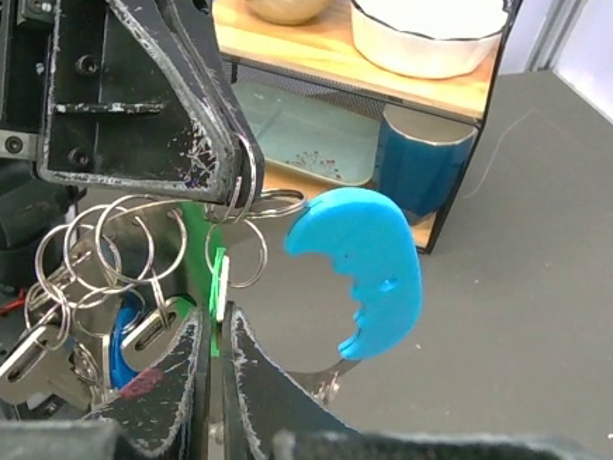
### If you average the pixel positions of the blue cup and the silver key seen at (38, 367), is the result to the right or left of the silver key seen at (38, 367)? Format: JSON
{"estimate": "right"}

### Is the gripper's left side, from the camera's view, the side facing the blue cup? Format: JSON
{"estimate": "no"}

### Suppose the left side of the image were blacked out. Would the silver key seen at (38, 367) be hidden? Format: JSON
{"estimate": "yes"}

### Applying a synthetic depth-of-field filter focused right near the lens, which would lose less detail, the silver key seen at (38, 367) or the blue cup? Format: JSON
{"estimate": "the silver key"}

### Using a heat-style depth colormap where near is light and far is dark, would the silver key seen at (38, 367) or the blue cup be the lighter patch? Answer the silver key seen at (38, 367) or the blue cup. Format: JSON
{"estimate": "the silver key"}

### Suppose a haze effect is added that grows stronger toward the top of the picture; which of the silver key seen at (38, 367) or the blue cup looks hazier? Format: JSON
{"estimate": "the blue cup"}

